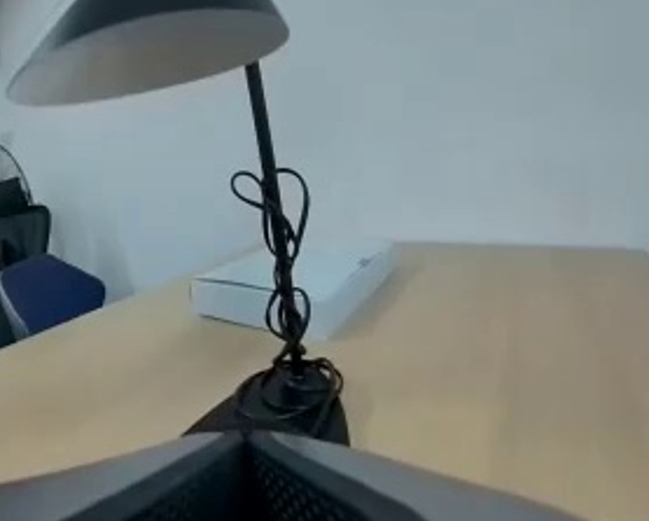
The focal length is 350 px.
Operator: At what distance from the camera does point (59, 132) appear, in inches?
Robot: 59.9 in
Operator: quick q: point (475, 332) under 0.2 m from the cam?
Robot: no
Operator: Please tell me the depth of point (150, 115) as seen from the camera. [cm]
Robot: 121.5 cm
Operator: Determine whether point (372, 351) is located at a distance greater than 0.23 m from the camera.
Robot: yes
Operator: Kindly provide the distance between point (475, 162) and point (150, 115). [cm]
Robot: 115.7 cm
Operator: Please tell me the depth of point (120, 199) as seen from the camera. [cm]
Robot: 141.7 cm
